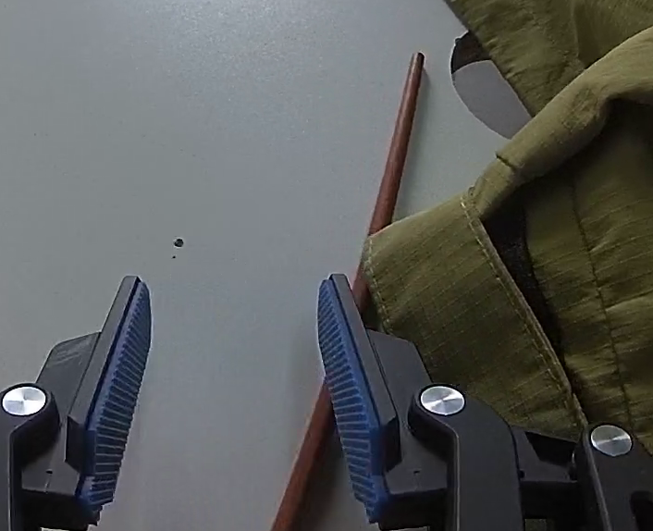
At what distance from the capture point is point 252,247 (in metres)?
0.150

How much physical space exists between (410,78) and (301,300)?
0.080m

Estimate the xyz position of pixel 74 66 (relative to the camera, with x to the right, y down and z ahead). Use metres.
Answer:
(-0.086, -0.067, 0.172)

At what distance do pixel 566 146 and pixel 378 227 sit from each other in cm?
6.4

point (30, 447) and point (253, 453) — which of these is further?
point (253, 453)

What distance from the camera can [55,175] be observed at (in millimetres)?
155

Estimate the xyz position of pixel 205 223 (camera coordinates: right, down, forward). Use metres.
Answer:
(-0.033, -0.011, 0.152)

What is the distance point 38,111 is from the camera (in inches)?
6.46

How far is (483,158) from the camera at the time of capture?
0.539 ft

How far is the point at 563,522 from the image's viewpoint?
2.93 inches

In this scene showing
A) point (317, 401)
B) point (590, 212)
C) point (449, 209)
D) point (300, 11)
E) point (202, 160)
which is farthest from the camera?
point (300, 11)

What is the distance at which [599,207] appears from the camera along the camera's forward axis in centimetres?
9.0

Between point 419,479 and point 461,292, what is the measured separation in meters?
0.041

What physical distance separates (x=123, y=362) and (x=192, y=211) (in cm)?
6.7

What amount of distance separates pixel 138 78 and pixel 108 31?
0.028 m

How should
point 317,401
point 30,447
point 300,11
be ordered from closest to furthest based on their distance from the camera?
1. point 30,447
2. point 317,401
3. point 300,11

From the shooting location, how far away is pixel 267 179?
0.158 metres

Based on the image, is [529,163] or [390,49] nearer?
[529,163]

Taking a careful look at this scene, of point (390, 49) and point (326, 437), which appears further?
point (390, 49)

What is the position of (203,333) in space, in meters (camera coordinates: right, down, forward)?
(-0.030, 0.017, 0.140)

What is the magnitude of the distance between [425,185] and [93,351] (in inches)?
4.04

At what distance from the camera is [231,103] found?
0.549 ft

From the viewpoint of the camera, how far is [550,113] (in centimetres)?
10.0
